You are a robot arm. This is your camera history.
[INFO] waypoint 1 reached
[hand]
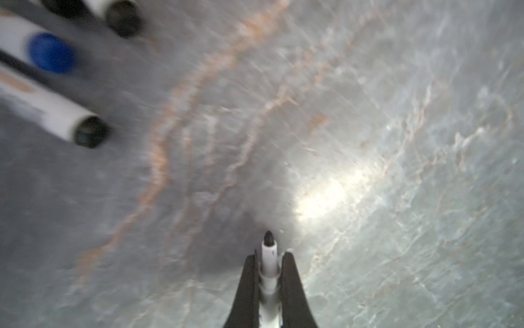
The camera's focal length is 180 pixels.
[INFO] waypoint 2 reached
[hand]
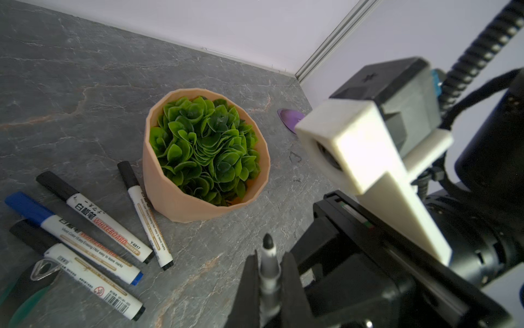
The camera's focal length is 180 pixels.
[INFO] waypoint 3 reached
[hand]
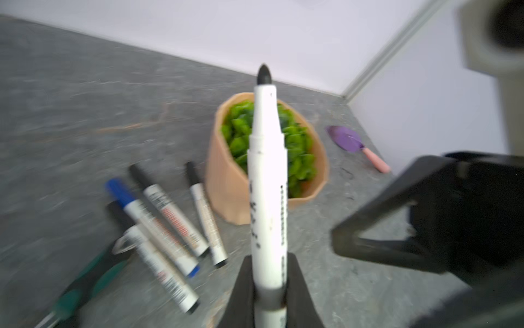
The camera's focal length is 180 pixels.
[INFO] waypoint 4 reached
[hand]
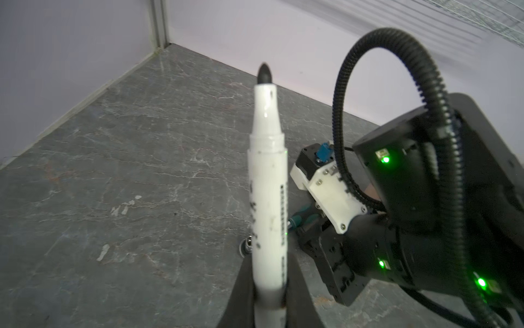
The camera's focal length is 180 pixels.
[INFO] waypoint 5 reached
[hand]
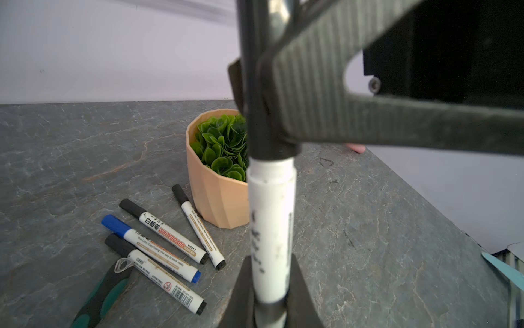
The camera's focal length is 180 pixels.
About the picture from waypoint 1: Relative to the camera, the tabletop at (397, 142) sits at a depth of 3.9 inches.
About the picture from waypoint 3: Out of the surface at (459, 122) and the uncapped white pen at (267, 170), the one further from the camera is the surface at (459, 122).
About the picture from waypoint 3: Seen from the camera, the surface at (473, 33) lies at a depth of 3.2 inches.
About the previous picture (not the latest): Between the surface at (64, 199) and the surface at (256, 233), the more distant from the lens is the surface at (64, 199).
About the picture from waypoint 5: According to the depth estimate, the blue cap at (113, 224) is 9.0 inches from the camera.
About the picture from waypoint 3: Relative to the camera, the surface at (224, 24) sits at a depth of 15.6 inches.
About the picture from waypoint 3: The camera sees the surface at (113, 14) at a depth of 12.7 inches.
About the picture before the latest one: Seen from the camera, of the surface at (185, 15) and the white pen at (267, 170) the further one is the surface at (185, 15).
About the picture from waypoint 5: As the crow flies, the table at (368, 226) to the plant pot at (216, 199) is 12.8 inches.
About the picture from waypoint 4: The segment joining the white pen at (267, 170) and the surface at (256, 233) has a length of 0.9 inches.
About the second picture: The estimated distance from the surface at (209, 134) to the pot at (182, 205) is 3.0 inches.
